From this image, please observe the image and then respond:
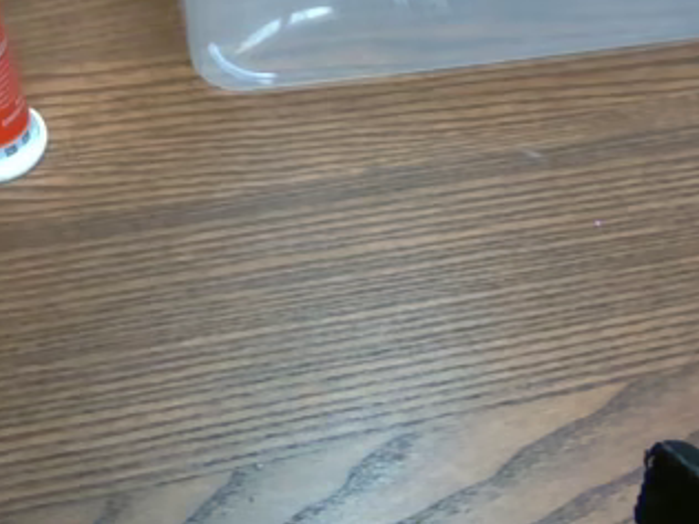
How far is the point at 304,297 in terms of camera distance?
0.737 feet

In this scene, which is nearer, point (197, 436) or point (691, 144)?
point (197, 436)

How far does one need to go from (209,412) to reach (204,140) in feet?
0.328

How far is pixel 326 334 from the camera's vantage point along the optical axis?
219 millimetres

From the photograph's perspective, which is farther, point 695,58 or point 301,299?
point 695,58

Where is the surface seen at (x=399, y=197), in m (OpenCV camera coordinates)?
(0.017, -0.022, 0.249)

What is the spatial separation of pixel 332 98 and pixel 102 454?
150mm

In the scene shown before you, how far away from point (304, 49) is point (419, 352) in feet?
0.375

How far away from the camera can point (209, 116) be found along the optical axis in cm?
25.8

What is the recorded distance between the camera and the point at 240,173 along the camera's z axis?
0.247 meters

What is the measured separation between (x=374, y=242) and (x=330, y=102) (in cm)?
6.3

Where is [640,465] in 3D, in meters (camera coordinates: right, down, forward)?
(0.080, 0.056, 0.210)

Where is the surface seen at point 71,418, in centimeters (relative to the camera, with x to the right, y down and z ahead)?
(-7.7, 4.3, 19.6)

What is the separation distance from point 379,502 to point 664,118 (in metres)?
0.187

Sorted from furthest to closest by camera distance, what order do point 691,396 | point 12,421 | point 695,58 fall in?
point 695,58 → point 691,396 → point 12,421

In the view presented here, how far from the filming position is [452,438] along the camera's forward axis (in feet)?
0.679

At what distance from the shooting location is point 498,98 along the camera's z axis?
0.280 meters

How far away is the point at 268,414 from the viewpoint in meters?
0.204

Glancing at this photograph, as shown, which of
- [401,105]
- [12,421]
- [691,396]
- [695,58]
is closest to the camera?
[12,421]

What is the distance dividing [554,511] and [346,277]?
8.8 centimetres

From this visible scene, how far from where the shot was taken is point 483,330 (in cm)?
22.6

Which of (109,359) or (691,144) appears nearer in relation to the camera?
(109,359)

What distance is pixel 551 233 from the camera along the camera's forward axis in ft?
0.815
